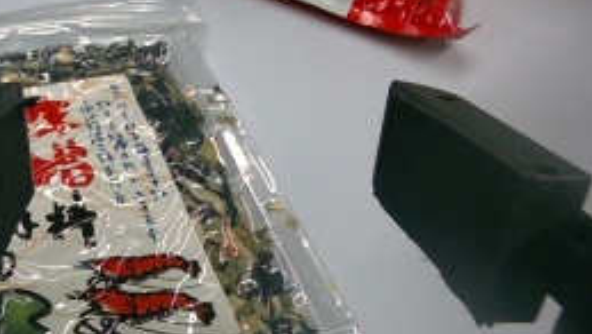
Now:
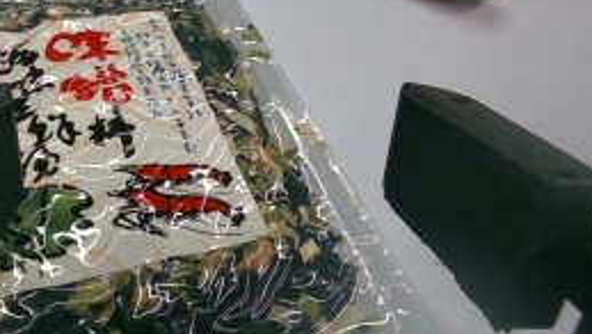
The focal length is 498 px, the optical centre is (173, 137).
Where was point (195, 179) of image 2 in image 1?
[161, 272]
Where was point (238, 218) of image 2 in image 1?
[208, 316]
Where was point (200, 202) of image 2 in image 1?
[167, 299]
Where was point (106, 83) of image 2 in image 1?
[65, 163]
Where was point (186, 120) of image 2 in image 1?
[150, 202]
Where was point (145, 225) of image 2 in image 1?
[108, 332]
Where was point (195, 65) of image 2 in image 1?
[159, 136]
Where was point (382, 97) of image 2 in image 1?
[353, 158]
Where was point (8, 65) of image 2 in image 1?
out of view
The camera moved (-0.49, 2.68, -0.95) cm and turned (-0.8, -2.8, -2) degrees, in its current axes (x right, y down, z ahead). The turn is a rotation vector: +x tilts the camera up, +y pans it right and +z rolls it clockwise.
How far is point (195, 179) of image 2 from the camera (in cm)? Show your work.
Same point in image 1: (161, 272)
Lens distortion: small
With the camera's turn undone = (161, 272) rotated by (0.8, 2.8, 2) degrees = (181, 264)
Disparity in y = 264 - 179 = 85 px
Pixels from centre = 264 - 137 = 127 px
Depth = (focal length · move down - pixels from centre · move ahead) / disparity = (498 · 2.68 - 127 · (-0.95)) / 85 = (1334.64 - (-120.65)) / 85 = 1455.29 / 85 = 17.1 cm
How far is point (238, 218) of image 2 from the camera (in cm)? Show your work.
Same point in image 1: (208, 316)
Lens distortion: small
With the camera's turn undone = (208, 316) rotated by (0.8, 2.8, 2) degrees = (226, 310)
Disparity in y = 310 - 218 = 92 px
Pixels from centre = 310 - 137 = 173 px
Depth = (focal length · move down - pixels from centre · move ahead) / disparity = (498 · 2.68 - 173 · (-0.95)) / 92 = (1334.64 - (-164.35)) / 92 = 1498.99 / 92 = 16.3 cm
